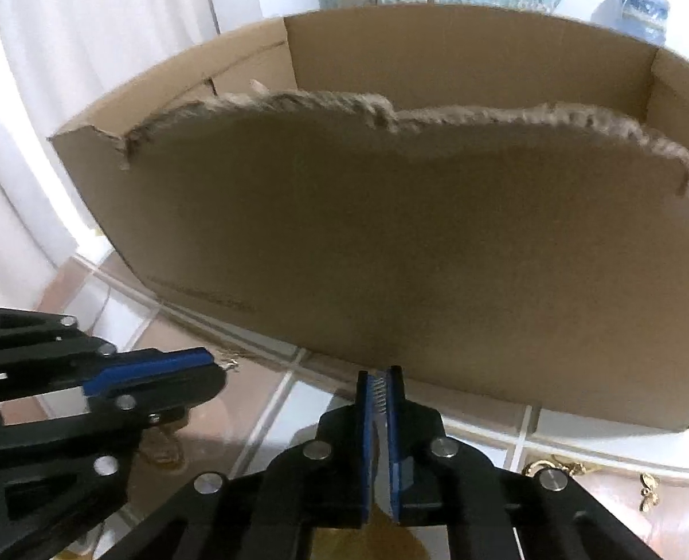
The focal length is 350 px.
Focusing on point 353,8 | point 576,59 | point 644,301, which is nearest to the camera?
point 644,301

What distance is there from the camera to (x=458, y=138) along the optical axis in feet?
0.17

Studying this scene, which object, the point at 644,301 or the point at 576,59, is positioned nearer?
the point at 644,301

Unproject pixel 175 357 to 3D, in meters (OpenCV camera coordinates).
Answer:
(-0.070, 0.031, 0.130)

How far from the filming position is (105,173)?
0.10m

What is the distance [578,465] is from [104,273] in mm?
301

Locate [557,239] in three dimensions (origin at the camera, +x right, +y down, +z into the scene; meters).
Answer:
(0.040, -0.008, 0.058)

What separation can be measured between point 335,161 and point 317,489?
0.226ft

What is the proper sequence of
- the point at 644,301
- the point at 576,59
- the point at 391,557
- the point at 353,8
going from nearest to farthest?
the point at 644,301
the point at 391,557
the point at 576,59
the point at 353,8

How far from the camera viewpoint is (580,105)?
7.52 inches

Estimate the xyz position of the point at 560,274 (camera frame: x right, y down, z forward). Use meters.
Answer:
(0.045, -0.002, 0.063)

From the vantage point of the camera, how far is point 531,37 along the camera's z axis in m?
0.17

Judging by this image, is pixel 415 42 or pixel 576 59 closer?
pixel 576 59

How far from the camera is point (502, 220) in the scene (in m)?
0.06

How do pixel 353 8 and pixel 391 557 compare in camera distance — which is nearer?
pixel 391 557

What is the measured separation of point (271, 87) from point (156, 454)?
260 mm

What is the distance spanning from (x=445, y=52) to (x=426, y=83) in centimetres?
3.1

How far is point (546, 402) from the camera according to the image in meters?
0.11

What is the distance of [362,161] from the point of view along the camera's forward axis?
0.06m

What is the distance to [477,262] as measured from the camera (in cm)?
7.1

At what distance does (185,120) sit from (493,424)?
5.40 inches

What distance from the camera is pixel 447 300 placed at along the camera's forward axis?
86mm

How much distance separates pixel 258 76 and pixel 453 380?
0.25m
